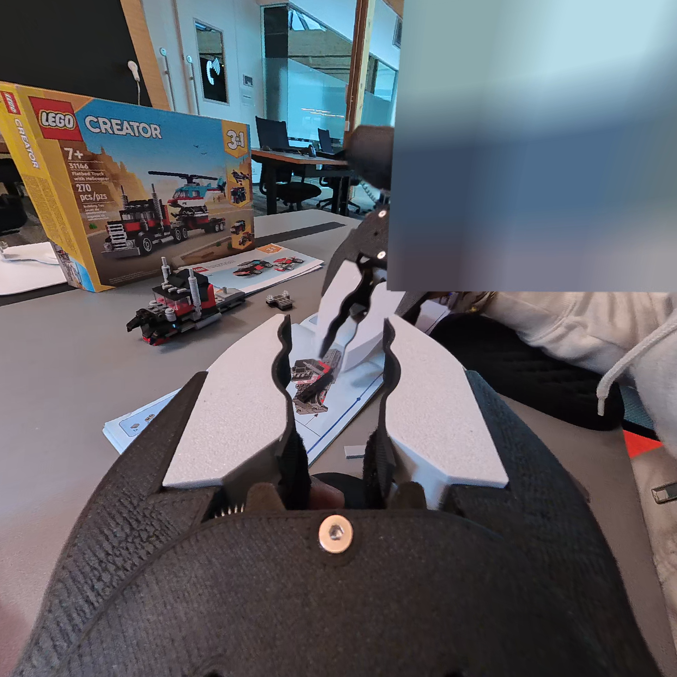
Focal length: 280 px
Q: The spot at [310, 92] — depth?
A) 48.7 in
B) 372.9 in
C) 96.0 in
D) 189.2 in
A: D
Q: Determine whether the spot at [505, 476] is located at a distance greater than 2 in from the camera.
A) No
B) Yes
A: B
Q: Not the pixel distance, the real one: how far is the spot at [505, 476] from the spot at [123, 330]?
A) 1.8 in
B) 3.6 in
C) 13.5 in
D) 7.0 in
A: C
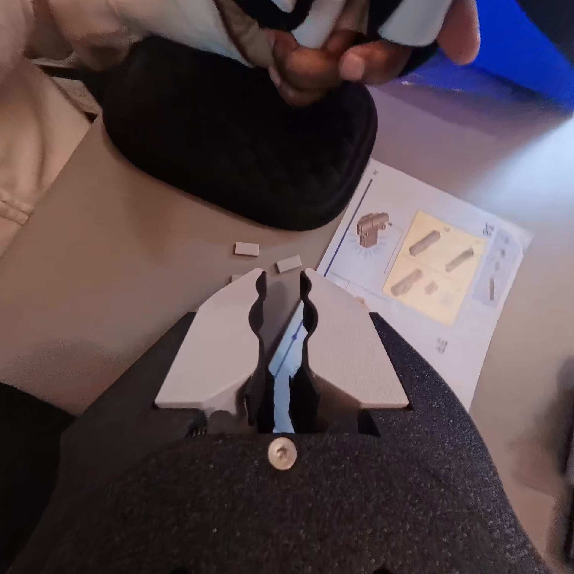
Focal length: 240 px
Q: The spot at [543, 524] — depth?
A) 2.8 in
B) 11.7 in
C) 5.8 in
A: C
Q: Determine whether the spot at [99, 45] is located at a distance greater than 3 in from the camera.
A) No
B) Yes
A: B
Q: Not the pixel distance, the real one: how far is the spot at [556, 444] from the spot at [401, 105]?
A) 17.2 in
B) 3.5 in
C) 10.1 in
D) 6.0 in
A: C
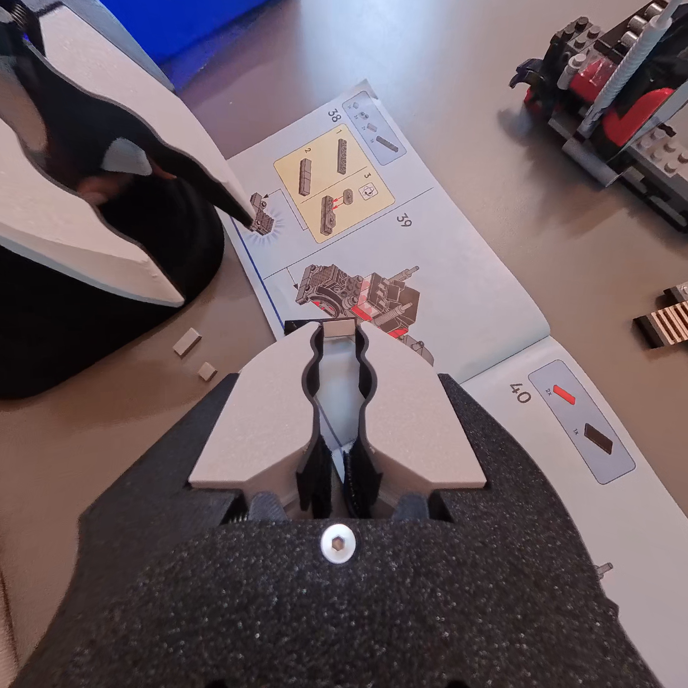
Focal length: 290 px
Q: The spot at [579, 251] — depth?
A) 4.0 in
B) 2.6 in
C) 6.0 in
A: C
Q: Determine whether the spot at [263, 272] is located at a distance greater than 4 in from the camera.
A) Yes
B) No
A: A
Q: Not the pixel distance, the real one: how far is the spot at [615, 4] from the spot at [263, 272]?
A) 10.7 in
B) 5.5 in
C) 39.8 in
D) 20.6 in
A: A
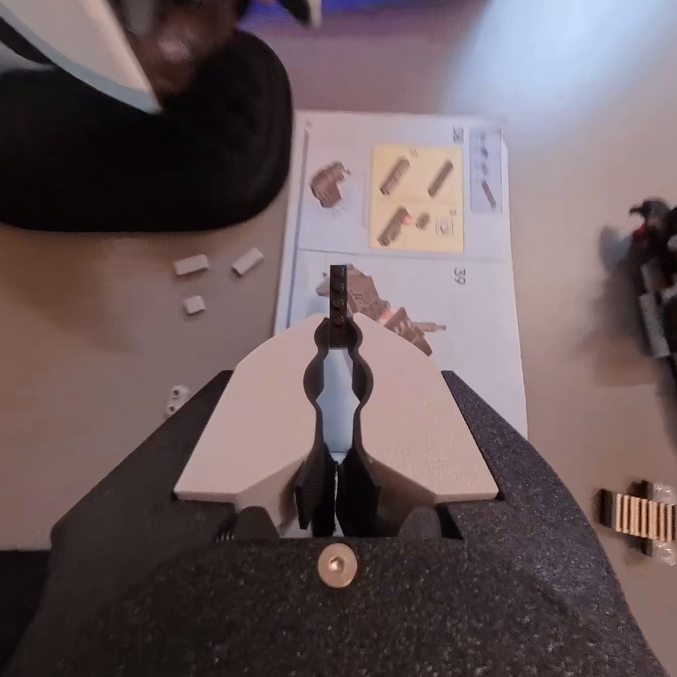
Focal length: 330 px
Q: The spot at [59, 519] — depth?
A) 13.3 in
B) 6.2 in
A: B
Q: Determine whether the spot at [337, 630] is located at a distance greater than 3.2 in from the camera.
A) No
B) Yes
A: A
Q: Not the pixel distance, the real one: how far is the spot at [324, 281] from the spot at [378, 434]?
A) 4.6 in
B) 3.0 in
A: A
